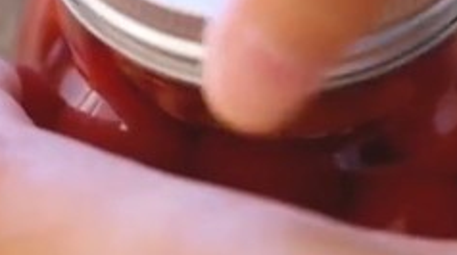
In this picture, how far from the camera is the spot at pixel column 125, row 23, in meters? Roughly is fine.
Approximately 0.34 metres

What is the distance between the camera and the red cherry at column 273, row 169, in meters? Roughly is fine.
Approximately 0.35 metres

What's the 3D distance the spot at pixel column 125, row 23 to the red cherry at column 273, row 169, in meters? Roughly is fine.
Approximately 0.03 metres

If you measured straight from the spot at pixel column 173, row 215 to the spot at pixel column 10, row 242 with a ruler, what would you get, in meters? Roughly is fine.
Approximately 0.03 metres

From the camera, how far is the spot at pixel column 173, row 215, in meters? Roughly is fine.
Approximately 0.32 metres

